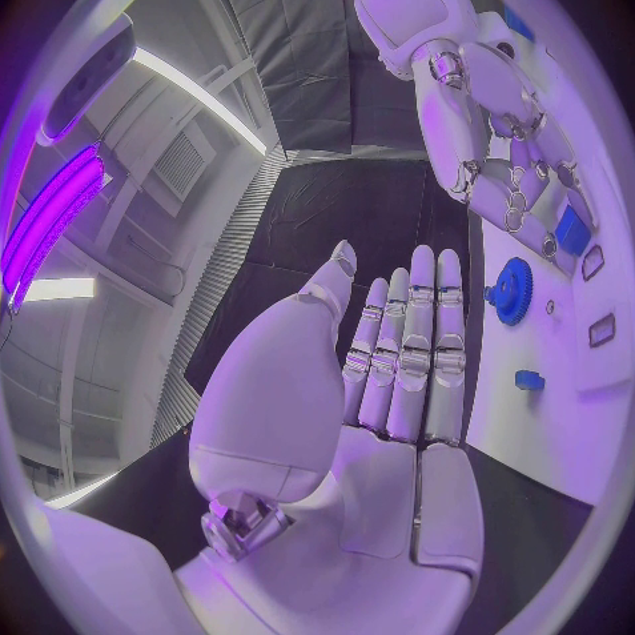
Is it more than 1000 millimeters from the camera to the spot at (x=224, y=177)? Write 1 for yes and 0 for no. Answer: 1
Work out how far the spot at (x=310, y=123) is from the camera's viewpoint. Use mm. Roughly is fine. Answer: 1019
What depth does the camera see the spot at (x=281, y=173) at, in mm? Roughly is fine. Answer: 1318
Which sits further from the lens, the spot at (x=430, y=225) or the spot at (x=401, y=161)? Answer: spot at (x=401, y=161)
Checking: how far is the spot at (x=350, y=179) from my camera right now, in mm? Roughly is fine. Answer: 1003
